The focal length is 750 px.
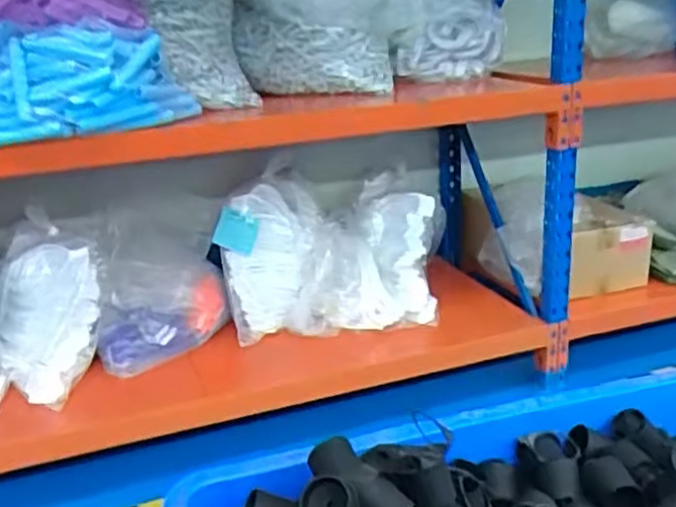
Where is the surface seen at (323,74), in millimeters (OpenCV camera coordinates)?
(-32, -407, 1693)

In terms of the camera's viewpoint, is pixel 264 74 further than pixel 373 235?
No

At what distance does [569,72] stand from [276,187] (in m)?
0.786

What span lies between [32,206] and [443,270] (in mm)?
1134

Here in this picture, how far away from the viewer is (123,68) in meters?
1.355

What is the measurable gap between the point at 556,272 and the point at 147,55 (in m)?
1.110

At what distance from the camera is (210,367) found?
1.730 meters

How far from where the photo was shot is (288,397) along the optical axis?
169.8 centimetres

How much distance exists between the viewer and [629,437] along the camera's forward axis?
59.2 cm

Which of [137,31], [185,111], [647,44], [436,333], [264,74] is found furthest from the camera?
[647,44]

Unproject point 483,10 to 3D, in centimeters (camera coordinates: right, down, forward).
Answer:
(34.7, -57.9, 177.9)

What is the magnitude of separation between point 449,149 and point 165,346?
96.4 centimetres

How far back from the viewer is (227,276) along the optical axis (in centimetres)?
184.2

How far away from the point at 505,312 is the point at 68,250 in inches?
43.53

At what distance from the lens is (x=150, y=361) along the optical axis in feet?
5.725

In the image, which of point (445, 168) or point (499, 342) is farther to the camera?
point (445, 168)

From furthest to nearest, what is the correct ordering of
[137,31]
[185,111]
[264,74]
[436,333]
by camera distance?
[436,333] > [264,74] > [185,111] > [137,31]

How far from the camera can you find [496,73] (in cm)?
186.0

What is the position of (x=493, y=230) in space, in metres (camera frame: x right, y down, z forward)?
(0.407, -0.059, 1.955)

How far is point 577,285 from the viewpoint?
192.0cm

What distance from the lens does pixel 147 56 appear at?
1.329 m

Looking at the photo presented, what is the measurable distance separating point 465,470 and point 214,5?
1.335 meters

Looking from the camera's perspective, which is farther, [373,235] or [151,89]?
[373,235]
